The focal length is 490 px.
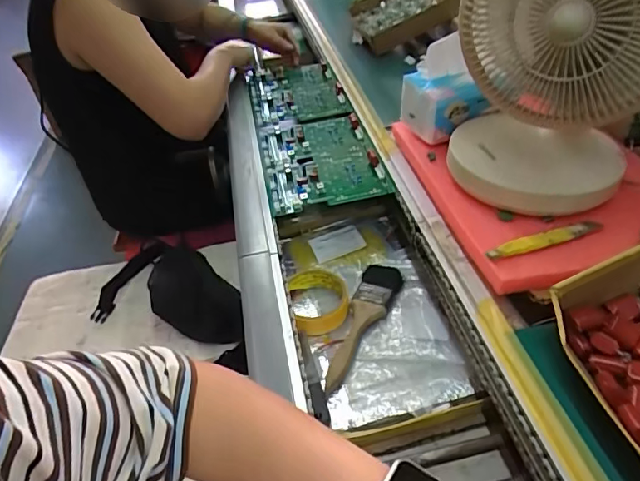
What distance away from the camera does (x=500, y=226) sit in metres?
0.533

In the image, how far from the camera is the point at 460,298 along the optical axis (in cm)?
51.6

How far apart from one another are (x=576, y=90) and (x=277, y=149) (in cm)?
41.7

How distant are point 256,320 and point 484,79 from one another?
35.4 centimetres

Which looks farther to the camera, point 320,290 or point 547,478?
point 320,290

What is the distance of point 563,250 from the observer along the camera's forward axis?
19.65 inches

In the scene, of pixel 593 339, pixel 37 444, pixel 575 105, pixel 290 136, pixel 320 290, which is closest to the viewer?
pixel 37 444

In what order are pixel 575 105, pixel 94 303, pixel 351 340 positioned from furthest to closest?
pixel 94 303 > pixel 351 340 > pixel 575 105

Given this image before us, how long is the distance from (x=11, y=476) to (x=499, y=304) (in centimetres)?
41.1

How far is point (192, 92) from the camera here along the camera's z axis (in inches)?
31.85

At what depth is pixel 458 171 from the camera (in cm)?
57.6

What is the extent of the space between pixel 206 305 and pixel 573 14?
626 mm

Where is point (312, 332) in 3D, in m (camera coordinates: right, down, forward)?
(-0.009, 0.112, 0.602)

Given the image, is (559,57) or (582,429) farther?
(559,57)

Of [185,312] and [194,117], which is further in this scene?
[194,117]

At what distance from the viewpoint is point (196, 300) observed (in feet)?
2.636

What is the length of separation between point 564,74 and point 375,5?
75.1cm

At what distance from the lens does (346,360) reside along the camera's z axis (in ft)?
1.851

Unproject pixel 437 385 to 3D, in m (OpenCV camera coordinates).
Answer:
(0.127, 0.156, 0.530)

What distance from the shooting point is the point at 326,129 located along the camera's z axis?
810 mm

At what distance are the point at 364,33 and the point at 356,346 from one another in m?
0.729

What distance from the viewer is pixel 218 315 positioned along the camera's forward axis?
2.596ft

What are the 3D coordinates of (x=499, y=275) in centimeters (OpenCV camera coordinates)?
(17.1, 3.3, 46.8)
